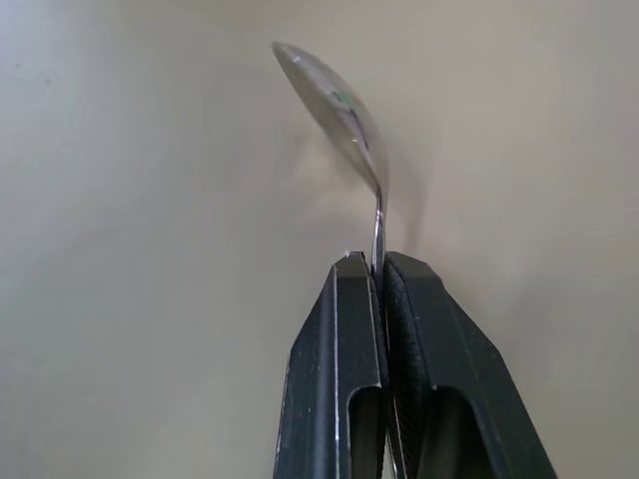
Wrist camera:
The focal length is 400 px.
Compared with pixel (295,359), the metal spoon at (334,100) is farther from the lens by 42 millimeters.
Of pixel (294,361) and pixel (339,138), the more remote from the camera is pixel (339,138).
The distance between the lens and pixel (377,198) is 116 millimeters.
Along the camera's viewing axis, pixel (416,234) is 113 millimeters out.
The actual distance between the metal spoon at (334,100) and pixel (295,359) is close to 73 millimeters.
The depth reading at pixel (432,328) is 65 millimeters.
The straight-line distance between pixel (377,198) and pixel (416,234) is 15 millimeters.
